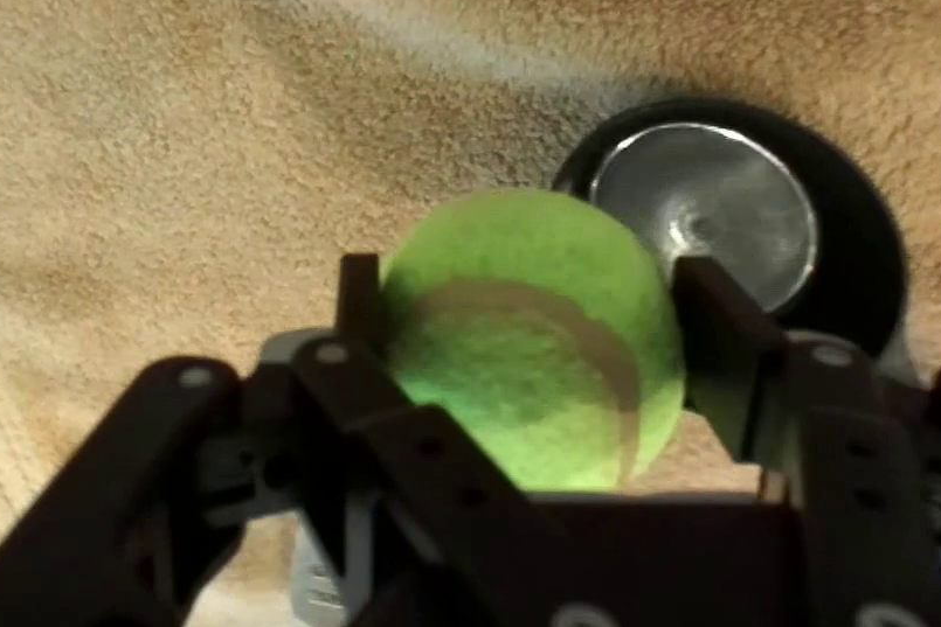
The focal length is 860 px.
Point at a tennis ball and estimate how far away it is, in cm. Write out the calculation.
Position in the image: (532, 346)
Endpoints: (415, 228), (670, 437)
Span in the image = √((670 − 415)² + (437 − 228)²) = 330 px
Real span ≈ 5.7 cm
Depth = focal length × real span / span in the image = 860 × 5.7 / 330 = 14.9 cm
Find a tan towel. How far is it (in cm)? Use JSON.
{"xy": [75, 48], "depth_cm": 29.9}
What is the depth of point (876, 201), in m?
0.225
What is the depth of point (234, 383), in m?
0.116
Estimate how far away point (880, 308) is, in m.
0.225
